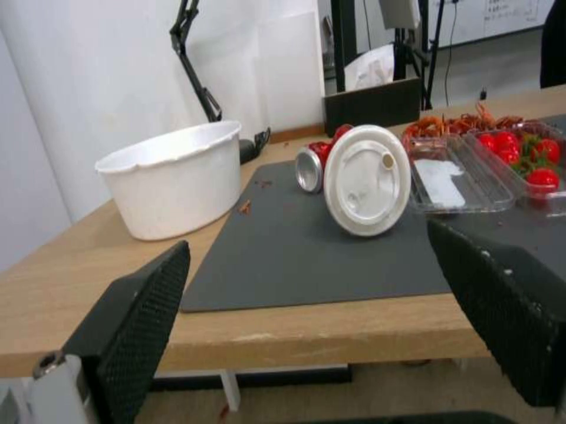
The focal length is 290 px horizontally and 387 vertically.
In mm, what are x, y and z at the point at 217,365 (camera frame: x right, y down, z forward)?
(-54, 95, 245)

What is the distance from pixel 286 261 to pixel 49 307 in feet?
0.93

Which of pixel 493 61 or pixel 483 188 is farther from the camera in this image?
pixel 493 61

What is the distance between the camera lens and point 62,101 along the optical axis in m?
0.91

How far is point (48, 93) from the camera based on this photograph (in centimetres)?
90.2

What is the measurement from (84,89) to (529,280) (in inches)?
43.21

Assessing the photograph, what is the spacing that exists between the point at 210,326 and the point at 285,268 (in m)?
0.09

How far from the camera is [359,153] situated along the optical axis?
0.30m

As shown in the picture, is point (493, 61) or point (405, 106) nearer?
point (405, 106)

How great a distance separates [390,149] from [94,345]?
0.941 ft

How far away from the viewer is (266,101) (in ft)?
2.71

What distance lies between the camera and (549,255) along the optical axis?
0.771 ft

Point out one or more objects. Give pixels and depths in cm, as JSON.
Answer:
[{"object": "can", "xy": [312, 168], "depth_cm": 43.4}]

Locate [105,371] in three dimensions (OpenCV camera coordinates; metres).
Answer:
(-0.042, 0.028, 0.068)

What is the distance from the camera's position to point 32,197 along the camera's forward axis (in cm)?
87.6

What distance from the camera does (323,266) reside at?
0.29 meters

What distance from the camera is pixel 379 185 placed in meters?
0.30

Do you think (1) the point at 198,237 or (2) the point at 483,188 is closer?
(2) the point at 483,188
